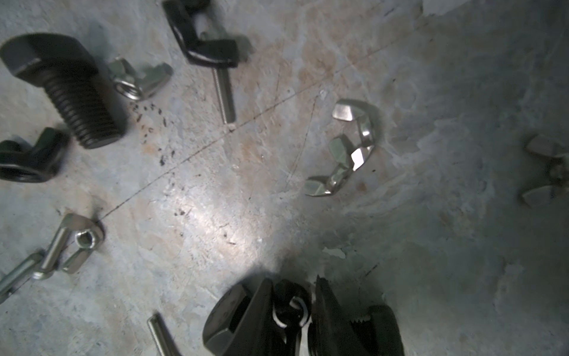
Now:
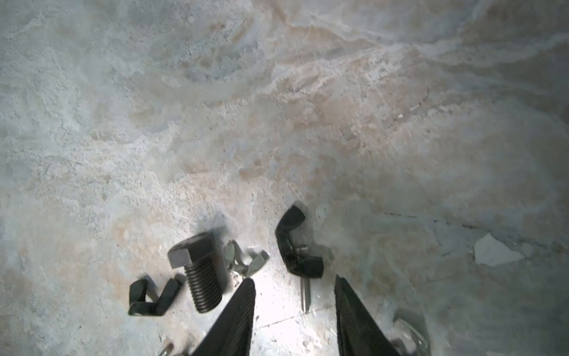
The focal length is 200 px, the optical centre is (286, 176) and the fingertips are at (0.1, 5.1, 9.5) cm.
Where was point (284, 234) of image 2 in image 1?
[183, 16]
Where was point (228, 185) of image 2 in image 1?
out of view
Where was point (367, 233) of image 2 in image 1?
[293, 6]
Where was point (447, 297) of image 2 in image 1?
[392, 67]
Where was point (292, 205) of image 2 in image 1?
out of view
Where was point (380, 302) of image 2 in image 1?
[316, 94]
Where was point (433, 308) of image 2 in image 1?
[377, 85]
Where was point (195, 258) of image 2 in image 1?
[41, 52]
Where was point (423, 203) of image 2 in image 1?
out of view
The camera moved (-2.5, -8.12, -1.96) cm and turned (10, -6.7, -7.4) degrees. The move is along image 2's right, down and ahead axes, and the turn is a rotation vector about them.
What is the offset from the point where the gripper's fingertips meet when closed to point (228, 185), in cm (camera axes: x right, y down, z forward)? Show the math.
Match in image 1: out of view, so can't triangulate
Estimated depth ≈ 13.3 cm
Right of the camera = (x − centre x) × depth ÷ focal length = (228 − 286) × 13.3 ÷ 200 = -3.9 cm
Down from the camera = (y − centre y) × depth ÷ focal length = (185 − 176) × 13.3 ÷ 200 = 0.6 cm
Offset = (right, down, depth) − fingertips = (-3.9, 0.6, 13.3) − (0.1, 5.1, 9.5) = (-4.0, -4.5, 3.8) cm
If I closed now, would that point be between the fingertips? no
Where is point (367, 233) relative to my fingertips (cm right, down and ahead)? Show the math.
Match in image 1: (293, 6)
Lens distortion: small
Corrected for the turn = (293, 6) rotated by (-10, 6.7, 7.4) degrees = (332, 60)
Shift in y = 60 − 233 = -173 px
Pixels from centre = 60 − 176 = -116 px
Depth = (focal length × move down − pixels from centre × move ahead) ÷ shift = (200 × (-8.12) − (-116) × (-1.96)) ÷ (-173) = (-1624 − 227.36) ÷ (-173) = -1851.36 ÷ (-173) = 10.7 cm
Right of the camera ≈ 4.3 cm
Down from the camera ≈ 2.8 cm
Offset = (right, down, depth) − fingertips = (4.3, 2.8, 10.7) − (0.1, 5.1, 9.5) = (4.2, -2.3, 1.2) cm
If I closed now, would that point be between the fingertips? no
